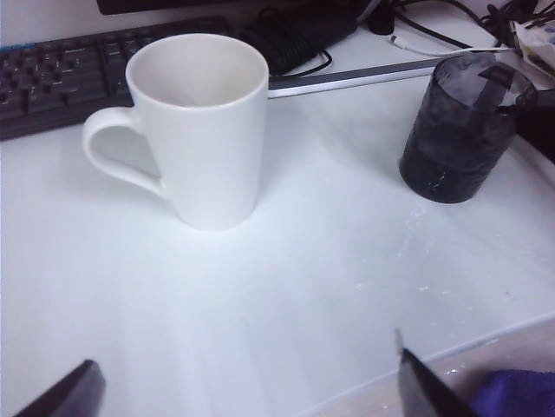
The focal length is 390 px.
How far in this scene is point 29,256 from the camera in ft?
0.962

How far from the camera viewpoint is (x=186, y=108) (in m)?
0.218

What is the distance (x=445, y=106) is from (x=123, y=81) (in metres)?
0.299

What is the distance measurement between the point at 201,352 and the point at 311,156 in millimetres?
205

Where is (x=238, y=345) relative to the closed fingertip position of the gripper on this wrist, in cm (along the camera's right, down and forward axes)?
(-2.1, 5.2, 16.6)

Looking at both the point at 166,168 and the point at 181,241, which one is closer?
the point at 166,168

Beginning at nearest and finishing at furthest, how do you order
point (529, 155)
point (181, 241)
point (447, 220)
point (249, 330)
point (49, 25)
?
point (249, 330) < point (181, 241) < point (447, 220) < point (529, 155) < point (49, 25)

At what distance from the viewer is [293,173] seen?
0.363 m

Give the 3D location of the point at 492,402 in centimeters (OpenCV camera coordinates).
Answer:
(14.5, 13.5, 27.6)

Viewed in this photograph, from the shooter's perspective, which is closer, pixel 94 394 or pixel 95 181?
pixel 94 394

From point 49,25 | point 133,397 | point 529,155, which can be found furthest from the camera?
point 49,25

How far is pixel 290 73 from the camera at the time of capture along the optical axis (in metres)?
0.460

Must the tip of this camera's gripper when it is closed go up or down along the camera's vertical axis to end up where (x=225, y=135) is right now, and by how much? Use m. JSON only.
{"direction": "up", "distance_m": 0.082}

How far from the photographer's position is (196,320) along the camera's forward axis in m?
0.271

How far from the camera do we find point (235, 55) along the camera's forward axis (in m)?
0.268

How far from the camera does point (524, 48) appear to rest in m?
0.483

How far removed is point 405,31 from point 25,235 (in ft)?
1.663

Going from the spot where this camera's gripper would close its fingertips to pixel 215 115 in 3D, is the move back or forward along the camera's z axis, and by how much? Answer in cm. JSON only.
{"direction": "forward", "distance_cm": 12.7}

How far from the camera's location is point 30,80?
15.19 inches

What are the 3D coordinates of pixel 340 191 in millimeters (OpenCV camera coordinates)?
(50, -16, 352)

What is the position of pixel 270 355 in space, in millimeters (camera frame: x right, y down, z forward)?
(-9, 96, 258)

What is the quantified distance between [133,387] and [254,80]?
207 mm

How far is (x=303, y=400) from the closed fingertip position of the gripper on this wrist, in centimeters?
16.9

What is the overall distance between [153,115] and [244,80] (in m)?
0.074

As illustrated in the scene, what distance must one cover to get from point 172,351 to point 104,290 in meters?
0.069

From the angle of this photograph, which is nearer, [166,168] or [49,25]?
[166,168]

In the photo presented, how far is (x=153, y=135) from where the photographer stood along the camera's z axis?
0.802 ft
